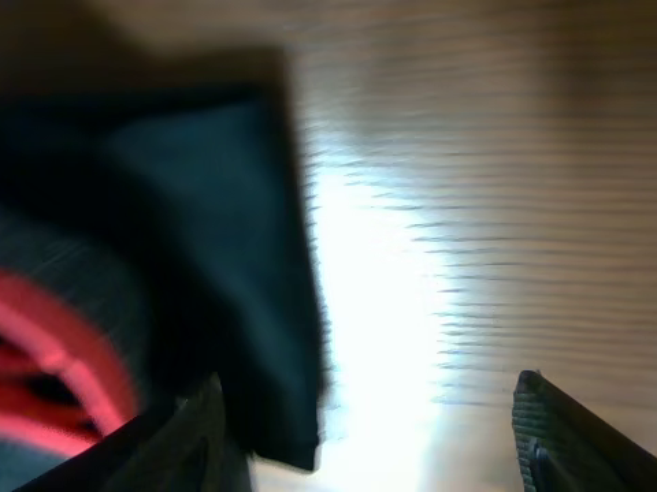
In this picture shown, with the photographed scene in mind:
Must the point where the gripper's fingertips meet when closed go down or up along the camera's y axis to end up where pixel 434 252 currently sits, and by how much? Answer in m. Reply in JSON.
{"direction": "up", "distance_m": 0.032}

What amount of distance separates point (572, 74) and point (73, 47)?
15.1 cm

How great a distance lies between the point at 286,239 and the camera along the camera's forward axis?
0.161 m

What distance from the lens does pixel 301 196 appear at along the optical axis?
0.502 ft

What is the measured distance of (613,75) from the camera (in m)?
0.116

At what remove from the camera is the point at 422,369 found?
18.0 centimetres

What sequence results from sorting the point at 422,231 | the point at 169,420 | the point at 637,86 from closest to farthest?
the point at 169,420, the point at 637,86, the point at 422,231

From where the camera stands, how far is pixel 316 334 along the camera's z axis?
0.181 metres

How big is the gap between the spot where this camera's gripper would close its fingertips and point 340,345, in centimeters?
8.7

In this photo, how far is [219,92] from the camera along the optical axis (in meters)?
0.141

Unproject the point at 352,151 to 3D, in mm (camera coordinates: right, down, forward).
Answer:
(8, -30, 142)

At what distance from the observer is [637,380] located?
16.2 cm

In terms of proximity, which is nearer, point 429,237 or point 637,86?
point 637,86

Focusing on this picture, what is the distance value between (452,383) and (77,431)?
13.4cm

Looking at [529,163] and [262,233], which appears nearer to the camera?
[529,163]

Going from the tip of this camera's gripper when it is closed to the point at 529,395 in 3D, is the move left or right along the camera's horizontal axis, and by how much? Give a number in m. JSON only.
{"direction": "right", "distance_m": 0.031}

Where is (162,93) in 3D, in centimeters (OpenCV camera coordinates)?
(-5.3, -4.9, 14.6)

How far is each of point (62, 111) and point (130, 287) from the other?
0.063m

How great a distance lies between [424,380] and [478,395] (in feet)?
0.076

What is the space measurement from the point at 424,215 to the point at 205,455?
97mm

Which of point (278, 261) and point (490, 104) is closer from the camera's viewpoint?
point (490, 104)

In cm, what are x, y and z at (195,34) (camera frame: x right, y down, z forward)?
(-3.9, -6.3, 13.5)

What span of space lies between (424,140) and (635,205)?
0.230 ft

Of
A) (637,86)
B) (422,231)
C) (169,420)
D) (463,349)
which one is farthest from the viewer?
(463,349)

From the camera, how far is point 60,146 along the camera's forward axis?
15.2 centimetres

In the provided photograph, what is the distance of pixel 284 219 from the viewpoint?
0.158m

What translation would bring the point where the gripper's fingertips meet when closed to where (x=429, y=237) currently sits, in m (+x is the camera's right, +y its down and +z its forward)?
(0.027, -0.037, 0.057)
